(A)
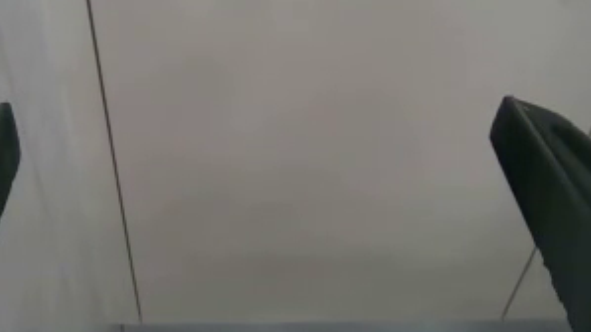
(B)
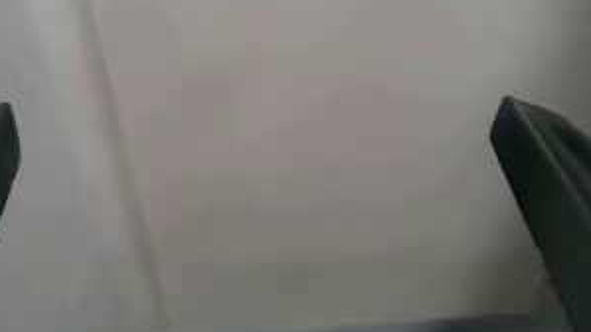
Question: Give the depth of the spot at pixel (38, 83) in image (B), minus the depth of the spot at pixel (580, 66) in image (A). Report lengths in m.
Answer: -0.112m

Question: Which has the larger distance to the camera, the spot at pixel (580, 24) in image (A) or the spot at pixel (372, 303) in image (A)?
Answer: the spot at pixel (372, 303) in image (A)

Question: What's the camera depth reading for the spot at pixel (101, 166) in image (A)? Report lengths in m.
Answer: roughly 0.536m

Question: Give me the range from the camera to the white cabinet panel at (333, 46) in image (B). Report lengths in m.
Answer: roughly 0.479m

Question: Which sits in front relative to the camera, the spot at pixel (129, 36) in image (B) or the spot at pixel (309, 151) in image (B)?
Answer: the spot at pixel (129, 36) in image (B)

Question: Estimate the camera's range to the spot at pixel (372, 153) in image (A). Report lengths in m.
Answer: roughly 0.564m

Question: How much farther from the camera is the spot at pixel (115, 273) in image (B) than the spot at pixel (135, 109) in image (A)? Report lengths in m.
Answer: 0.112m

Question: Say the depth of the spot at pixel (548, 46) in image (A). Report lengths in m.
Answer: roughly 0.508m

